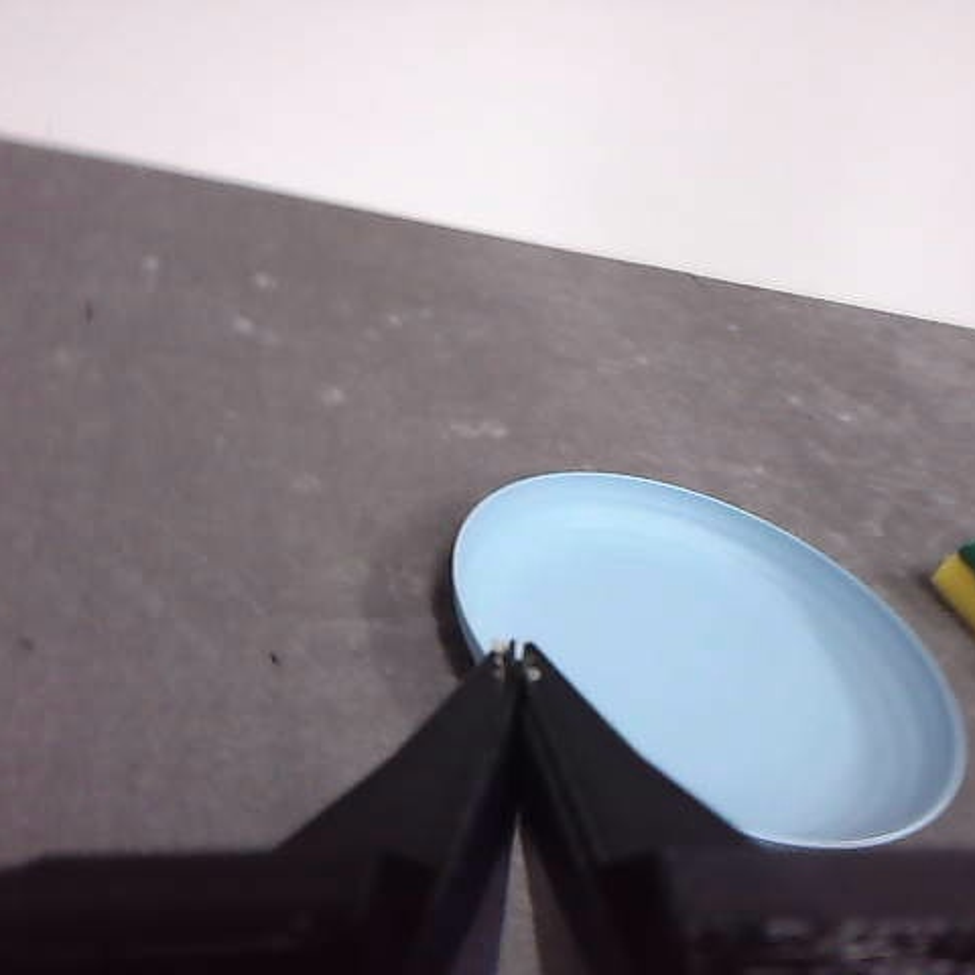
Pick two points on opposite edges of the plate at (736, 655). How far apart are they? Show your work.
Physical size ≈ 19.6 cm
Edge pixels: (488, 497), (947, 801)
Size in the image = √((947 - 488)² + (801 - 497)²) = 551 px
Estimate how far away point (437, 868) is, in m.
0.076
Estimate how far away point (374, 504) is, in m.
0.398
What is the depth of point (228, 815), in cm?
25.1
